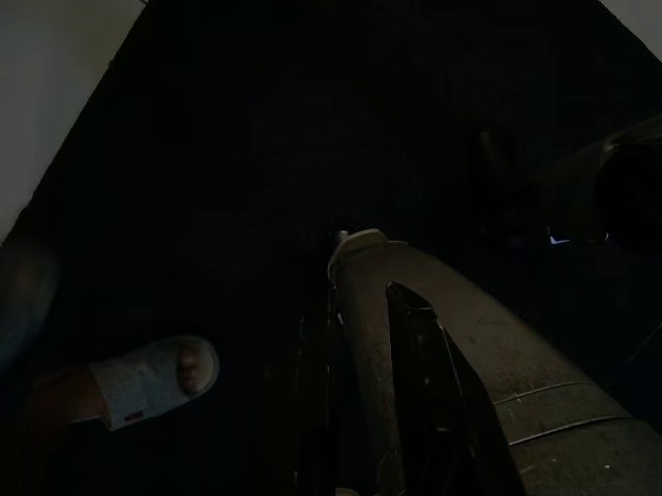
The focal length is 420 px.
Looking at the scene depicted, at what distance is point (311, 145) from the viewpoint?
0.584 meters

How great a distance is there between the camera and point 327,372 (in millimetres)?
78

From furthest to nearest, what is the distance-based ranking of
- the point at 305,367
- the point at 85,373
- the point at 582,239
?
the point at 85,373
the point at 582,239
the point at 305,367

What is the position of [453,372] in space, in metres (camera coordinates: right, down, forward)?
(0.022, 0.023, 0.077)

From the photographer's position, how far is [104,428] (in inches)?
20.69

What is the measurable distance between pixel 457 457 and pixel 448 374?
0.014 metres

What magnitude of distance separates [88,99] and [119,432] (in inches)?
16.40

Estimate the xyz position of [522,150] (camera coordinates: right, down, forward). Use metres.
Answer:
(0.277, -0.143, 0.618)

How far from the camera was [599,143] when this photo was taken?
1.070 feet

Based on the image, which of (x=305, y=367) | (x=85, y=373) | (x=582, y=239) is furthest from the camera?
(x=85, y=373)

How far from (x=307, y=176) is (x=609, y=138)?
0.364 meters

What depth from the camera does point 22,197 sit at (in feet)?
1.664

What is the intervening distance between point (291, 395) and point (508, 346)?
0.243ft

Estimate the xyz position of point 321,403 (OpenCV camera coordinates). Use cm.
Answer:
(-0.2, 2.7, 7.2)

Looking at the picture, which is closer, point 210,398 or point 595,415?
point 595,415

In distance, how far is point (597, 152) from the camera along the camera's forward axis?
321 millimetres

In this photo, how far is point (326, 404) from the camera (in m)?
0.073

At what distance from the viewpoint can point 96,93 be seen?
20.27 inches

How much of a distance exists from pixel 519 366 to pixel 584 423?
2.0cm

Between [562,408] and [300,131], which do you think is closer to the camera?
[562,408]

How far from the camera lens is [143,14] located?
0.531 meters

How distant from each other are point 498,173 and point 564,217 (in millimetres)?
205

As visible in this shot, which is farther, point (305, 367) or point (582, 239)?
point (582, 239)
